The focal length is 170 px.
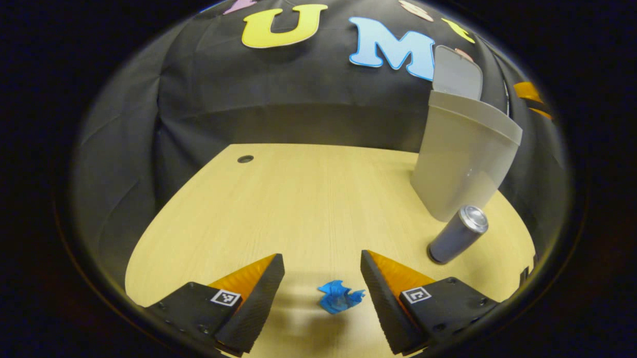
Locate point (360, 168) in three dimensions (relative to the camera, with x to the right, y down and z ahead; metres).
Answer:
(0.127, -0.035, 0.486)

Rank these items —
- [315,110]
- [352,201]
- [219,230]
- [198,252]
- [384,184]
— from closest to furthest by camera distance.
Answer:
1. [198,252]
2. [219,230]
3. [352,201]
4. [384,184]
5. [315,110]

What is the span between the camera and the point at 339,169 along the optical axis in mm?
475

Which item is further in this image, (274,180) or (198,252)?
(274,180)

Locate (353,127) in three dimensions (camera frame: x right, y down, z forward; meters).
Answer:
(0.135, -0.224, 0.596)

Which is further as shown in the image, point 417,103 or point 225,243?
point 417,103

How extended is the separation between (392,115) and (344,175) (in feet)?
1.168

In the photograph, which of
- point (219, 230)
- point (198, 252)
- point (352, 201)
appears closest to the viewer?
point (198, 252)

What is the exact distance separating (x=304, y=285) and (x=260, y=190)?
263 mm

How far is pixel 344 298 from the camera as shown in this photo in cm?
16.0

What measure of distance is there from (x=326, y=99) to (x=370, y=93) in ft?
0.547

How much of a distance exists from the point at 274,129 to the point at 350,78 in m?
0.368

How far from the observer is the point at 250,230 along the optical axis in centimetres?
27.1

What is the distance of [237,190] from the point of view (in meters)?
0.373

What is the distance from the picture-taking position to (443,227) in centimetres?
27.5

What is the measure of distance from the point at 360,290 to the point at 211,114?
824 millimetres

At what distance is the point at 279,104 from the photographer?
551mm

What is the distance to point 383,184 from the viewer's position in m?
0.420

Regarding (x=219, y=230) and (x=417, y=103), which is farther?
(x=417, y=103)

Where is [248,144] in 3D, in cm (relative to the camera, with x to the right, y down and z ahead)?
(-29.7, -16.8, 64.5)

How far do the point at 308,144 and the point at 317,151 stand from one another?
0.283 feet

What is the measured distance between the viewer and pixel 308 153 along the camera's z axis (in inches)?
22.47

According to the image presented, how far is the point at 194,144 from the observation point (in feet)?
2.108
